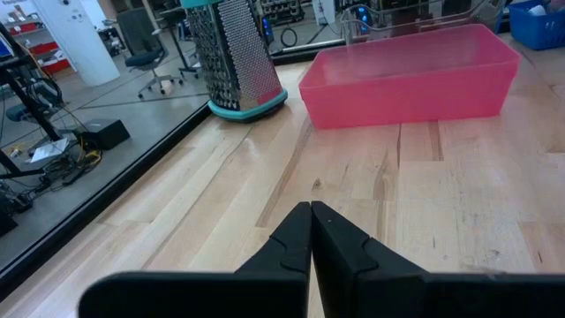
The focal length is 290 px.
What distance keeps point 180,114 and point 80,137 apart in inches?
42.12

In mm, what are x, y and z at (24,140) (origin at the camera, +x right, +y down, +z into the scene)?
(-3236, -258, 3513)

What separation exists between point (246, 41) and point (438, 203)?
0.352 meters

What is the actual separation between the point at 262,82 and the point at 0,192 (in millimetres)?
2971

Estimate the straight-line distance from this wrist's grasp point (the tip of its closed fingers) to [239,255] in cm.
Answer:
17.1

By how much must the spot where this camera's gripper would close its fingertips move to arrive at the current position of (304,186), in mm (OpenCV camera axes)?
(11, 9, 208)

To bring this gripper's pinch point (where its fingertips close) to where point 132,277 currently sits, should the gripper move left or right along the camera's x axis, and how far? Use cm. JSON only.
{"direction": "left", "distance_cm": 2.9}

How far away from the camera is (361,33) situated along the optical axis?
0.573 metres

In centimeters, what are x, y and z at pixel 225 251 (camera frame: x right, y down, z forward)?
(-5.5, 8.4, 26.7)

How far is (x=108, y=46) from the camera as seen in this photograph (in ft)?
16.047

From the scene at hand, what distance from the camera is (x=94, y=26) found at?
14.599ft

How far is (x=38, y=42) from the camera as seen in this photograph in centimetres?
465.7

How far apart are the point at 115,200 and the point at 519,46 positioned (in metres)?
0.694

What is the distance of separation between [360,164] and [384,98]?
0.311 ft

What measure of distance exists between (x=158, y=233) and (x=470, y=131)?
371mm

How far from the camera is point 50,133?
121.52 inches

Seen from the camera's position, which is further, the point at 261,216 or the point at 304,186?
the point at 304,186

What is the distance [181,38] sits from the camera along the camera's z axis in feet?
14.189

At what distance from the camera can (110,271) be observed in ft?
0.916

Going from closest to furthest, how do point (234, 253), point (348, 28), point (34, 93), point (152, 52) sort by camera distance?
point (234, 253), point (348, 28), point (34, 93), point (152, 52)

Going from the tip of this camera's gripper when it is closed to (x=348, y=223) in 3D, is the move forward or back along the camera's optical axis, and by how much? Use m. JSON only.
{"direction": "back", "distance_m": 0.025}

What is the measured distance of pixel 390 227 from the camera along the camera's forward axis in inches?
9.62

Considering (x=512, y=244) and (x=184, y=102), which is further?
(x=184, y=102)

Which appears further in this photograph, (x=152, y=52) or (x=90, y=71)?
(x=90, y=71)

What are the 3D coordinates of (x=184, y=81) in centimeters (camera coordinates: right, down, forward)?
(-158.3, -126.7, 451.8)

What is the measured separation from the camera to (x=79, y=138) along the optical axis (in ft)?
10.094

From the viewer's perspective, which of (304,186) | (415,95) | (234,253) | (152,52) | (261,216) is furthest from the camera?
(152,52)
